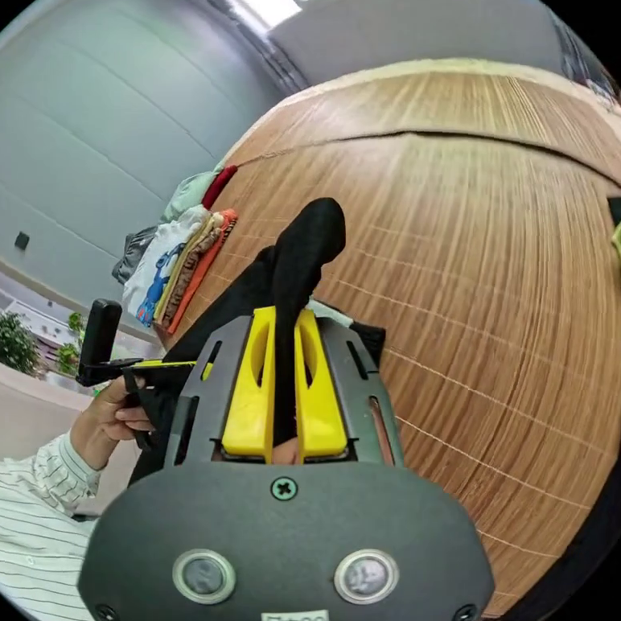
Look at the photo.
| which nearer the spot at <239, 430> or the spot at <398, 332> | the spot at <239, 430> |
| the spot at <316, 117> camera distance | 0.81 meters |
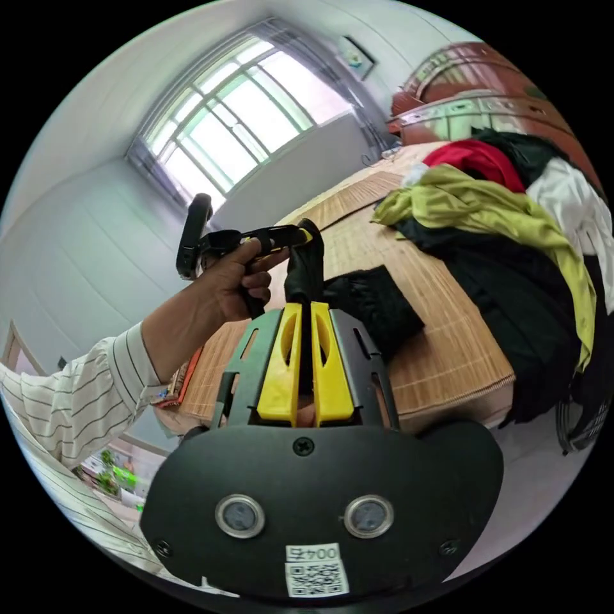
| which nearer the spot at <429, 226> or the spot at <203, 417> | the spot at <429, 226> |
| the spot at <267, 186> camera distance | 2.11 meters |
